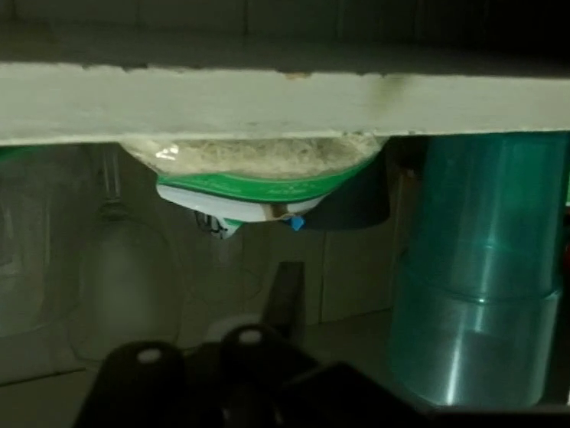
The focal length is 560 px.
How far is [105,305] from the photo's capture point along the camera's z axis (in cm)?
38.6

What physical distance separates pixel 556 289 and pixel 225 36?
0.966 ft

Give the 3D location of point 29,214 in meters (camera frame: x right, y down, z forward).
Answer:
(-0.127, 0.001, 0.299)

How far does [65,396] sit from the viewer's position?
492 mm

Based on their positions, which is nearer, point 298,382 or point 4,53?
point 298,382

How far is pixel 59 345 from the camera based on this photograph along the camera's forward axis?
502mm

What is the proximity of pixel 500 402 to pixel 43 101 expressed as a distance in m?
0.229

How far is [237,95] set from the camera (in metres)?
0.167

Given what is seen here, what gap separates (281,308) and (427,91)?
3.98 inches

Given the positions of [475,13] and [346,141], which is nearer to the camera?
[346,141]

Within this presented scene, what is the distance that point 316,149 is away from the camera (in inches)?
9.38

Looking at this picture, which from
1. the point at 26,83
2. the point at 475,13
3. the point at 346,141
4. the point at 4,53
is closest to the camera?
the point at 26,83

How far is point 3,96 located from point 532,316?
22.4 centimetres

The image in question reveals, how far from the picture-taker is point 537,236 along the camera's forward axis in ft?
0.809

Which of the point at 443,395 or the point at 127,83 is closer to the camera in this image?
the point at 127,83

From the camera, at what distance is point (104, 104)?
155mm

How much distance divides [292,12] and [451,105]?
0.962ft

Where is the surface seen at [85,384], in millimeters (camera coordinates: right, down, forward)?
(-171, 148, 507)

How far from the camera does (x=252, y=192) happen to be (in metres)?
0.247

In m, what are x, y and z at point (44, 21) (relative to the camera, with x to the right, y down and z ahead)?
(-0.161, -0.130, 0.403)

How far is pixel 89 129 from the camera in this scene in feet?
0.512

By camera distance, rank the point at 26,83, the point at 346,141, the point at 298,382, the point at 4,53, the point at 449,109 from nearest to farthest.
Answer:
the point at 298,382, the point at 26,83, the point at 4,53, the point at 449,109, the point at 346,141

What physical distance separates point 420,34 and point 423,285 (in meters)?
0.312
